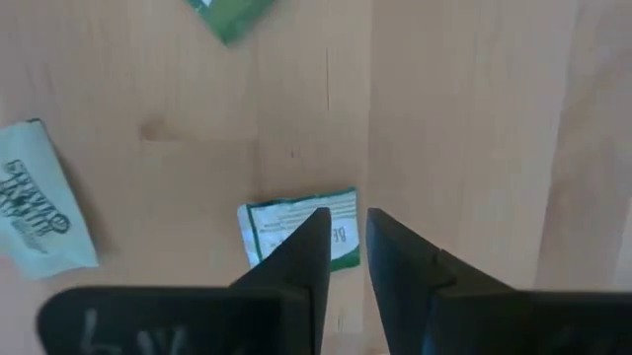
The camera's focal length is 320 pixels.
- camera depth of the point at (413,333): 0.069 metres
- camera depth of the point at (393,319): 0.080 metres
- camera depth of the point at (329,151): 0.140 metres
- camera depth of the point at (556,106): 0.151 metres
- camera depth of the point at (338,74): 0.134 metres
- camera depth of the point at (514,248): 0.163 metres
